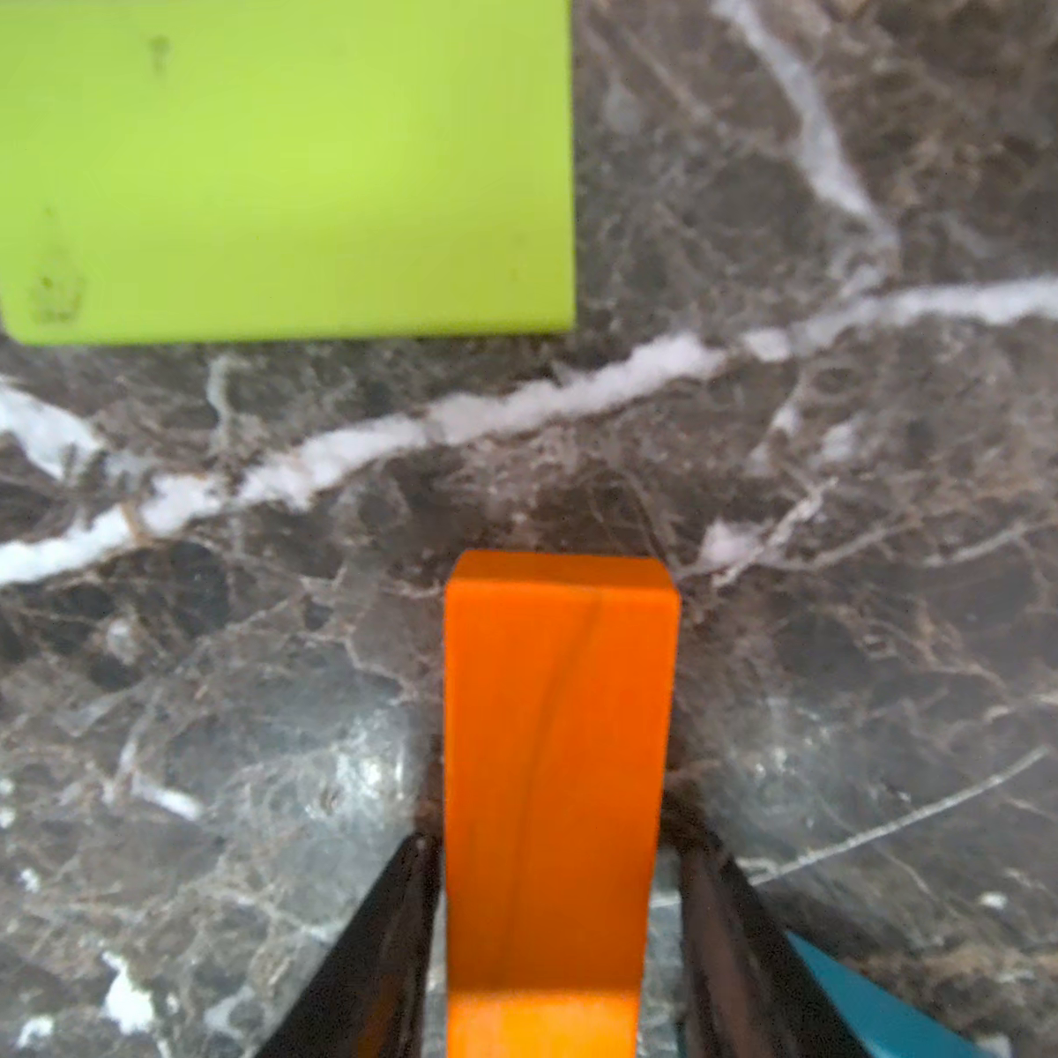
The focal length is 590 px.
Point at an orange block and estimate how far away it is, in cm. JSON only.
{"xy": [559, 626], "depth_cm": 7.0}
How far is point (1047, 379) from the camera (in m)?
0.078
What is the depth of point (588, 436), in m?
0.079
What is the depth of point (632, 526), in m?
0.082
